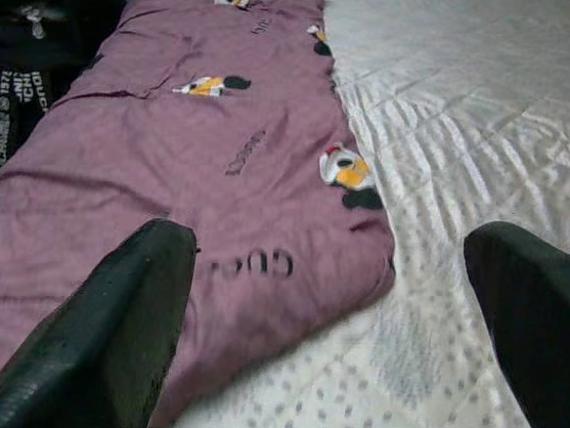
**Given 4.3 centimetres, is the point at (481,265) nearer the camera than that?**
no

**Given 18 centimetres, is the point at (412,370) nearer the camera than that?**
no

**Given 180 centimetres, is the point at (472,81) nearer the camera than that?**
yes

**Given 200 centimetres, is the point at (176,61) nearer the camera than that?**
yes

